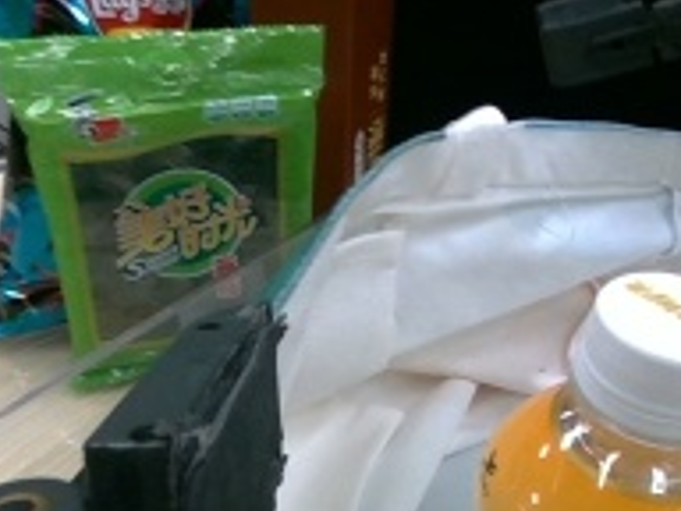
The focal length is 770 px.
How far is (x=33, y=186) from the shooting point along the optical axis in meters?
0.349

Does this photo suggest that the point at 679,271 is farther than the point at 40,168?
Yes

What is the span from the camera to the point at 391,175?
23.9 cm

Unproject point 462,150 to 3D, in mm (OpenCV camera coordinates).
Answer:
(42, -35, 262)

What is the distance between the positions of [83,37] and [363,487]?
0.193 m

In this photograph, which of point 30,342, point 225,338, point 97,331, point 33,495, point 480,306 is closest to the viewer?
point 33,495

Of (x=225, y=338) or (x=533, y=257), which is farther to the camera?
(x=533, y=257)

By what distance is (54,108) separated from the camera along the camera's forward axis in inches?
11.31

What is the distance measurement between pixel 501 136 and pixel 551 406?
0.465ft

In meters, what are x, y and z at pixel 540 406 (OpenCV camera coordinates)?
(0.042, 0.031, 0.155)

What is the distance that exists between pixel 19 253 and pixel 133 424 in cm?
31.6

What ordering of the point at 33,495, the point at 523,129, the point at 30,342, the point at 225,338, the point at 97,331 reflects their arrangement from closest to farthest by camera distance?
the point at 33,495, the point at 225,338, the point at 523,129, the point at 97,331, the point at 30,342

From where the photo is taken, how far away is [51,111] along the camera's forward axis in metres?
0.287

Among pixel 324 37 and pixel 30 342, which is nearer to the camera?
pixel 324 37

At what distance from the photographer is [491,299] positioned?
30.7 centimetres

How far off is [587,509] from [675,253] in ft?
0.697

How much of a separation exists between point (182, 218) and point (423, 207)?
0.357 ft

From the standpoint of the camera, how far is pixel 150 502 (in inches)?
2.78

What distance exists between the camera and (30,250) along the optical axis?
362mm

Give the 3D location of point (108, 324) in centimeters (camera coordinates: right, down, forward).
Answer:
(-9.7, 3.0, 34.3)

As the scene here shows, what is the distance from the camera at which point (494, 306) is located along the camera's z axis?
12.20 inches

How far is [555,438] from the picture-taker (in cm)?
14.3

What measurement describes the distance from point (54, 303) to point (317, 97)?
16.1 centimetres
